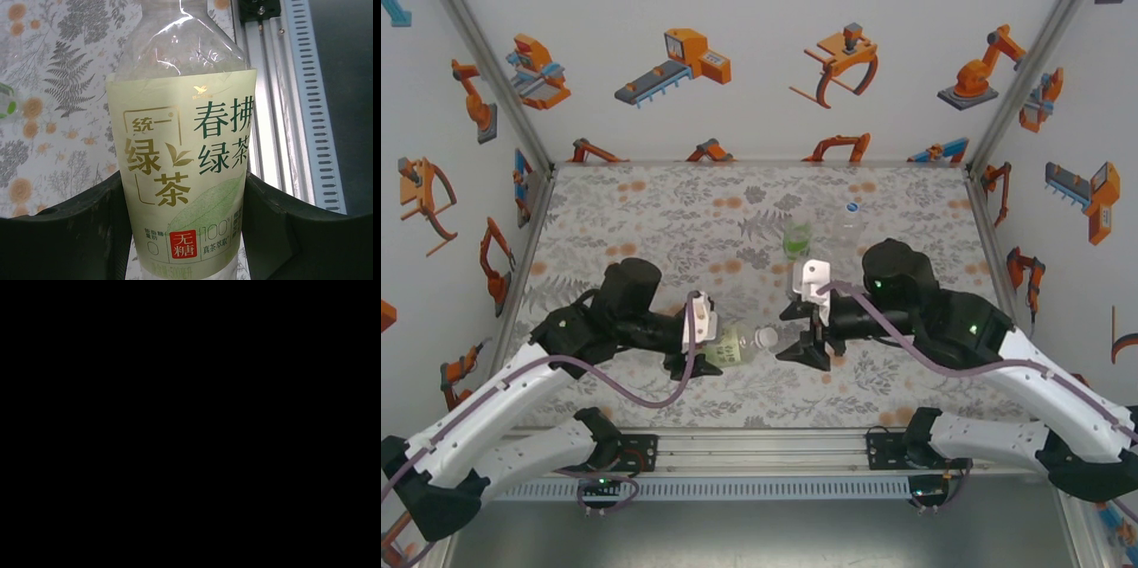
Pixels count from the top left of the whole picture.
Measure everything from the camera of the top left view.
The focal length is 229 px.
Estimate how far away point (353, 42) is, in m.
0.374
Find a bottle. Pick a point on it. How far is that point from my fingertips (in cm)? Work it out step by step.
Where the fingertips would meet: pixel (186, 169), depth ≈ 14.9 cm
Bottle: pixel (186, 169), depth ≈ 9.0 cm
Forward = object depth − fingertip depth = 9.0 − 14.9 = -5.9 cm
Right of the fingertips ≈ 0.0 cm
Down from the fingertips ≈ -0.7 cm
Distance = √(forward² + right² + down²) = √((-5.9)² + 0.0² + (-0.7)²) = 5.9 cm
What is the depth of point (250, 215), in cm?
10.7
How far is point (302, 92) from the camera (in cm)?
36.6
